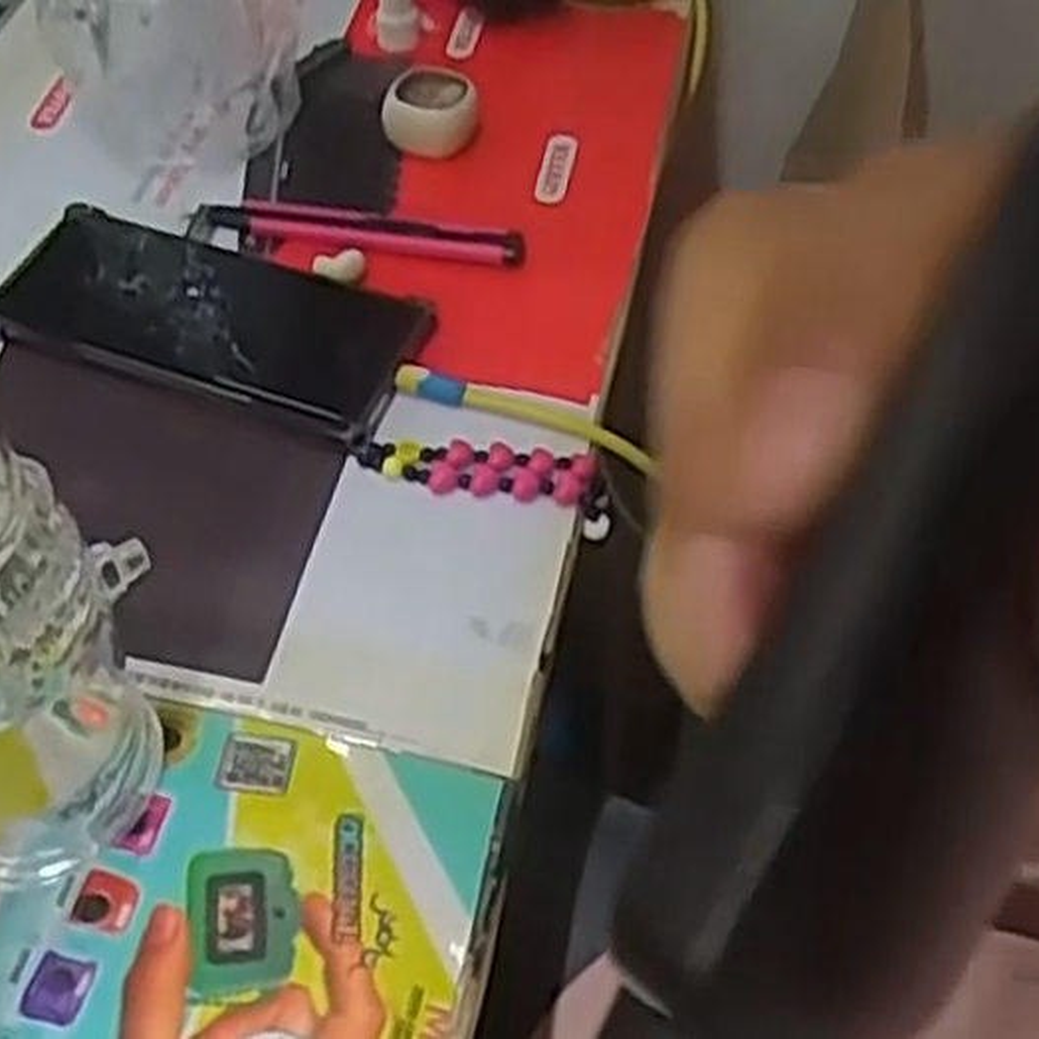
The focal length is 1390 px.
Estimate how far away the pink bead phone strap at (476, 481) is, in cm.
49.4
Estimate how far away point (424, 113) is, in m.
0.601
